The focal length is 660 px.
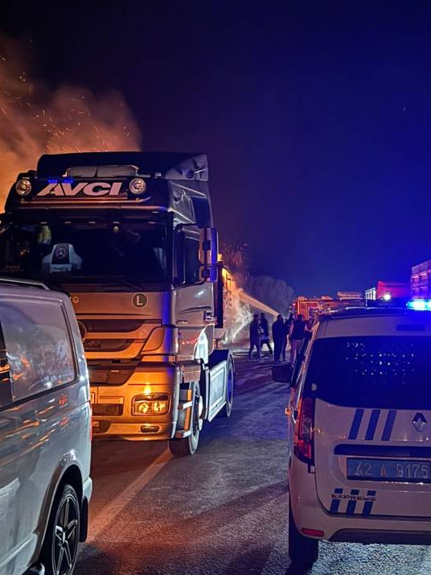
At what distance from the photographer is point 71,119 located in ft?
205

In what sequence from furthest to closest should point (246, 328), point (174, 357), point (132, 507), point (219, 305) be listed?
1. point (246, 328)
2. point (219, 305)
3. point (174, 357)
4. point (132, 507)

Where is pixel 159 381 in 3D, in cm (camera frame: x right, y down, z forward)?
(-65, 108, 781)

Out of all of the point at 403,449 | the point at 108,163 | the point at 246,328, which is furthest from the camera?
the point at 246,328

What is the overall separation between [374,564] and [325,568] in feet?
1.41

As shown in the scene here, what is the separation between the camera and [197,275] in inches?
355

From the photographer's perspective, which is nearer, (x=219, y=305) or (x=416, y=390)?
(x=416, y=390)

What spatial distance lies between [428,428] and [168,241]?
4.60m

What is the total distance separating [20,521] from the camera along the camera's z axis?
3.92m

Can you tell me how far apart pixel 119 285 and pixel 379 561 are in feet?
13.9

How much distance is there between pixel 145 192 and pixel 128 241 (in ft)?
2.24

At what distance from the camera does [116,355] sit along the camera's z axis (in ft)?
25.7

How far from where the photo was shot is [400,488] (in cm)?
433

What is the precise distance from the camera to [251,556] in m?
5.26

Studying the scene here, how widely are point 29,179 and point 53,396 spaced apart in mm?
4850

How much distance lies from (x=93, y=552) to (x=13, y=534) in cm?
169

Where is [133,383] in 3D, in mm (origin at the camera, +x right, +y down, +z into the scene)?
(-950, 1102, 7779)

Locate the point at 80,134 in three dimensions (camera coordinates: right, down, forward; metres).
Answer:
(-12.89, -14.76, 62.76)

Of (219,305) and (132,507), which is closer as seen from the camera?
(132,507)

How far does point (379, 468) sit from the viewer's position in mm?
4371

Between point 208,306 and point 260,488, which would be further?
point 208,306

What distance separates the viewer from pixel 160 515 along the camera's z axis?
249 inches

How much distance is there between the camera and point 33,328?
14.9 feet
